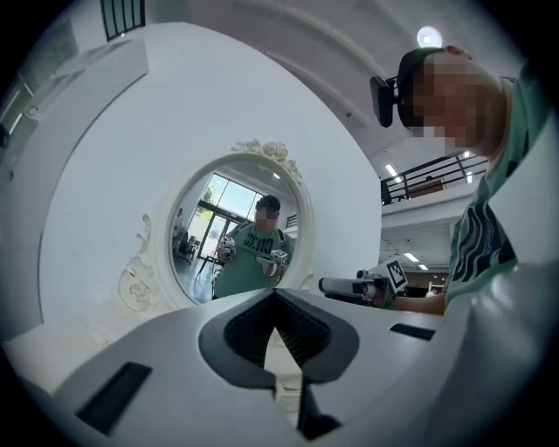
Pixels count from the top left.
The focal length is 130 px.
Prompt: is pixel (258, 176) behind pixel (384, 284) depth-wise
Response: yes

Prompt: How far would I have to move to get from pixel (384, 284) to pixel (239, 165) in a straight line (centimeters)? Round it.
Response: 55

Prompt: Let me check the distance from pixel (248, 181) to pixel (265, 105). Measure in centimeters. Round it.
Response: 43

